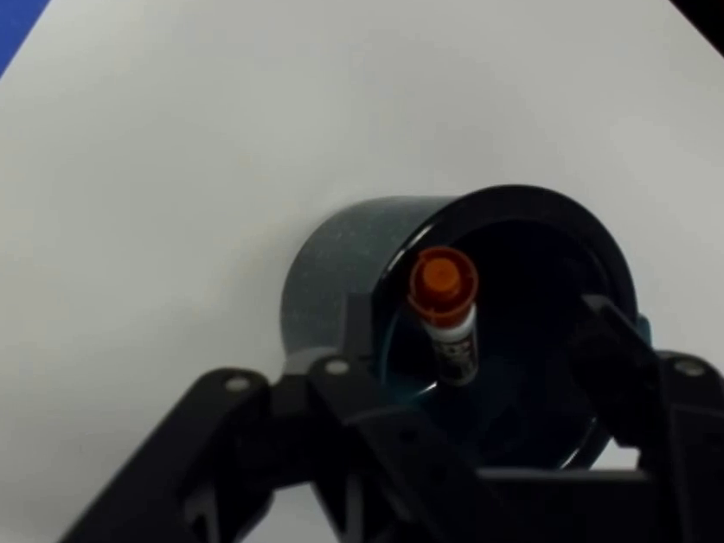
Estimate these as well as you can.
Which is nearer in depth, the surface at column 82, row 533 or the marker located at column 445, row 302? Pretty sure it's the surface at column 82, row 533.
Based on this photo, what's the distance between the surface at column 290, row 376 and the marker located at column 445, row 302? The distance is about 2.0 inches.
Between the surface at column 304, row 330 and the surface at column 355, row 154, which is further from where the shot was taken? The surface at column 355, row 154 is the more distant one.
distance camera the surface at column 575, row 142 It's roughly 12.0 inches from the lens.
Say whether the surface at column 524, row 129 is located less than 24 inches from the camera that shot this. yes
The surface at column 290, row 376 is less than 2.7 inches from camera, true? no
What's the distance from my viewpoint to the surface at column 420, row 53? Close to 10.5 inches.
